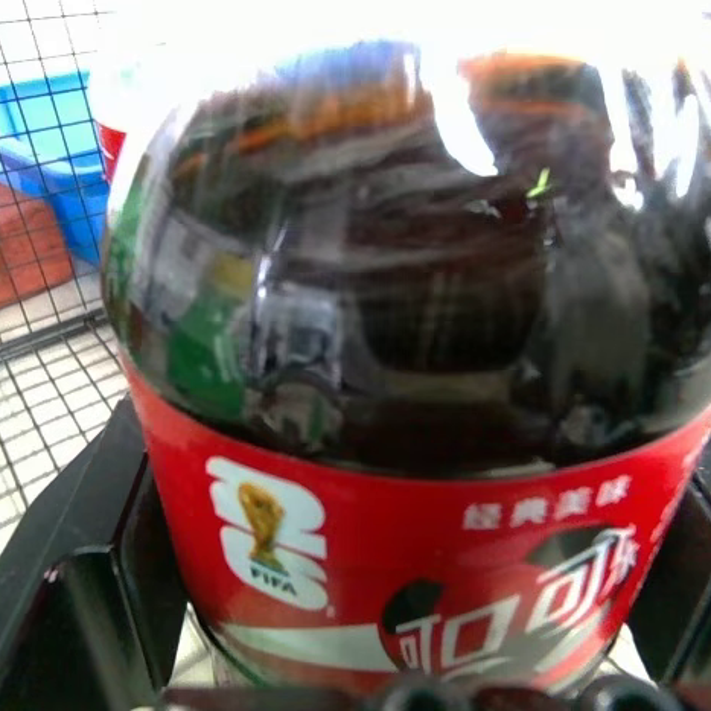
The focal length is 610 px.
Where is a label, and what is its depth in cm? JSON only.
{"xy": [331, 577], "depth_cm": 5.6}
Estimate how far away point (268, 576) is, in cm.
5.7
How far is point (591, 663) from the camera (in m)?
0.07
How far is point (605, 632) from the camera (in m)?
0.07
